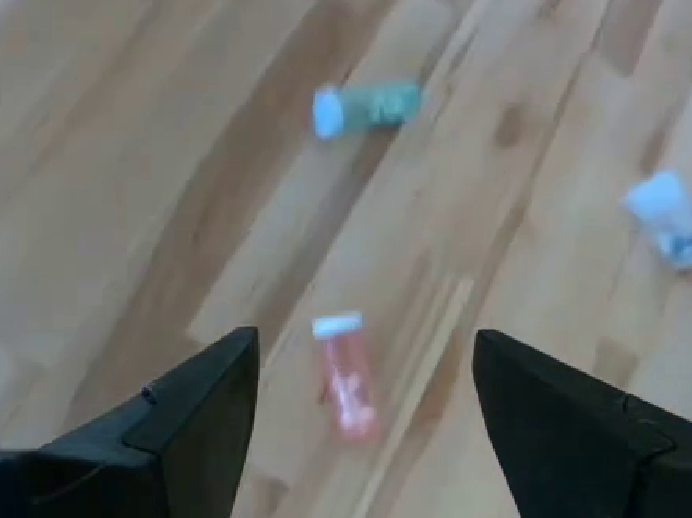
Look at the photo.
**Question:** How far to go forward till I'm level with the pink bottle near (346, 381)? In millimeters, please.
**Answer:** 143 millimeters ahead.

